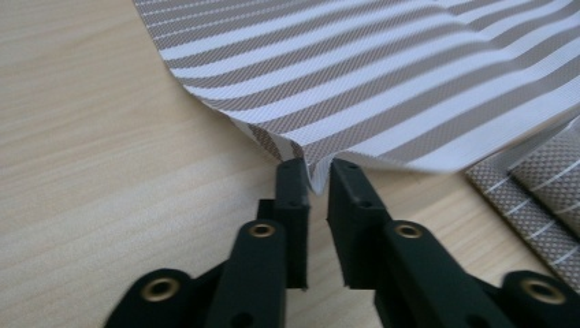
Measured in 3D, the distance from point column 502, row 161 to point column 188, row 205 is 15.4cm.
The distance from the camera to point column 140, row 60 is 17.8cm.
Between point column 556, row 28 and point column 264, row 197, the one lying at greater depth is point column 556, row 28.
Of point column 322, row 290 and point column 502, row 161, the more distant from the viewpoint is point column 502, row 161.
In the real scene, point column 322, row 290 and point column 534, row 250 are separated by 10.3cm, point to point.
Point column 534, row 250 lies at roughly 13.8cm from the camera.
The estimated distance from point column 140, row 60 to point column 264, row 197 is 11.7cm.
